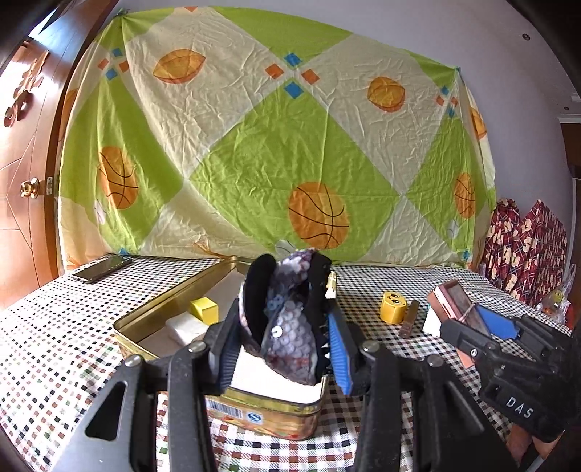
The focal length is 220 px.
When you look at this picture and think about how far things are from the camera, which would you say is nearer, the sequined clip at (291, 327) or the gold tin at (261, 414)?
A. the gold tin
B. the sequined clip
B
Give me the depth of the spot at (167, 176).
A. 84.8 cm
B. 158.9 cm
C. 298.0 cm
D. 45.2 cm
D
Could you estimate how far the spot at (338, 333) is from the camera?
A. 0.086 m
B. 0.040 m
A
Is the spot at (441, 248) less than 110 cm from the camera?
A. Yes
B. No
A
